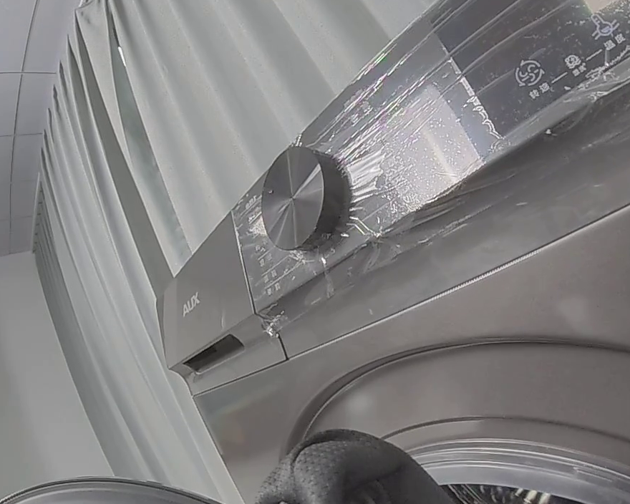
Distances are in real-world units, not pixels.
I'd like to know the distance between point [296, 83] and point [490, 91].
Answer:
About 85.0 centimetres, straight-line.
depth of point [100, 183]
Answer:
164.3 centimetres, roughly.
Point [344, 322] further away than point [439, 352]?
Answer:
yep
